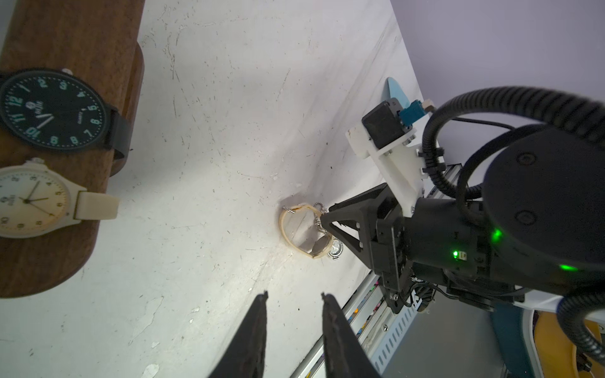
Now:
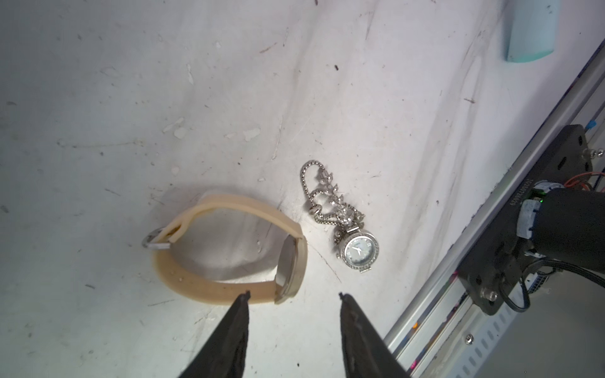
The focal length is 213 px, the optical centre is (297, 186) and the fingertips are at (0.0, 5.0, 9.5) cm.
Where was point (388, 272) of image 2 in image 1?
[345, 268]
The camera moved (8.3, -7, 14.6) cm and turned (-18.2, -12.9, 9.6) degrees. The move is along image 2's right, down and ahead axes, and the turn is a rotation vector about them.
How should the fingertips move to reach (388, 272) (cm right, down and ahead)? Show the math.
Match in image 1: (345, 268)
Lens distortion: small
Without the rotation = (345, 268) rotated by (18.2, 12.9, -9.6) degrees = (402, 187)
Parallax in y = 187 - 272 = -85 px
Pixels from centre = 187 - 186 = 1 px
Depth = (focal length * move down - pixels from centre * move ahead) / parallax = (213 * (-7) - 1 * 14.6) / (-85) = (-1491 - 14.6) / (-85) = -1505.6 / (-85) = 17.7 cm
Right of the camera: about 7.6 cm
Down from the camera: about 6.7 cm
Offset = (right, down, depth) - fingertips = (7.6, 6.7, 17.7) - (0.0, 5.0, 9.5) = (7.6, 1.7, 8.2) cm
Is that point where the fingertips would close? no
